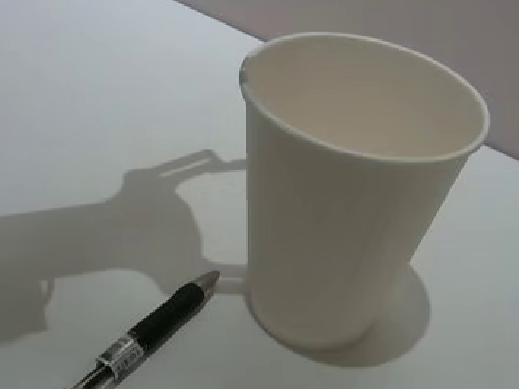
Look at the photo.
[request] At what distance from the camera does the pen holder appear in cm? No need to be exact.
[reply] About 18 centimetres
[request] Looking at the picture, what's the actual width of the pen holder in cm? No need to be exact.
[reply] About 7 centimetres
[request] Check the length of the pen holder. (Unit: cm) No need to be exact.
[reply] About 12 centimetres
